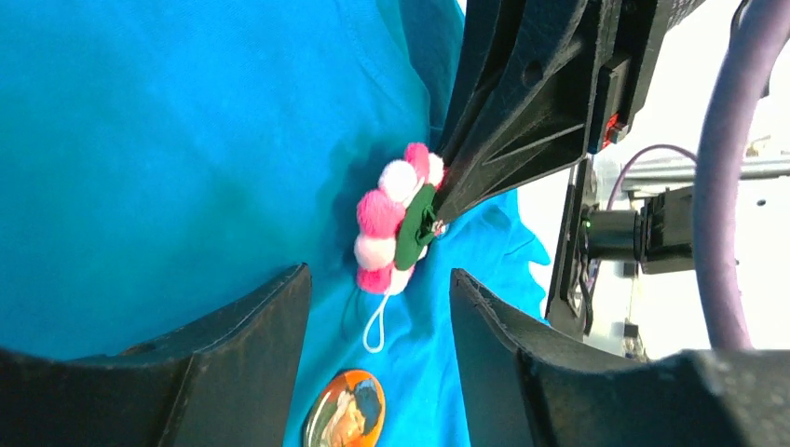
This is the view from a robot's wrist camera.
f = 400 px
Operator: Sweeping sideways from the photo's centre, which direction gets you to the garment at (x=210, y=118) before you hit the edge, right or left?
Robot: left
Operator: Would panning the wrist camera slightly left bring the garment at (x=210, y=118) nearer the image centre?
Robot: yes
